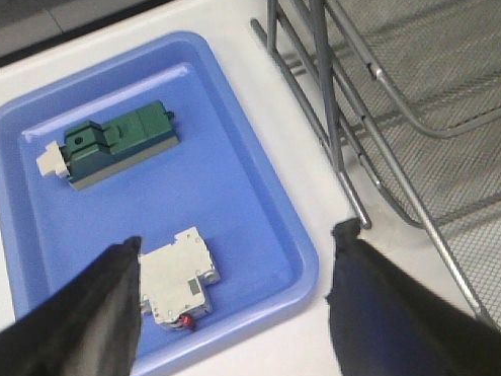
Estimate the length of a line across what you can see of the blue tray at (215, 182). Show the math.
True size ~ 25.8 cm
Edge pixels: (9, 275), (264, 154)
Size in pixels = sqrt((264 - 9)**2 + (275 - 154)**2) = 282 px
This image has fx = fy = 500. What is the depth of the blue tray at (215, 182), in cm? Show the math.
Depth = focal length * true size / size in pixels = 500 * 25.8 / 282 = 45.7 cm
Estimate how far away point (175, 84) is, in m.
0.562
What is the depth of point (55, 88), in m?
0.546
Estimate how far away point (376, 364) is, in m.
0.092
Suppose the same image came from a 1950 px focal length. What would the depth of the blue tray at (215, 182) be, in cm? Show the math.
Depth = focal length * true size / size in pixels = 1950 * 25.8 / 282 = 178.4 cm
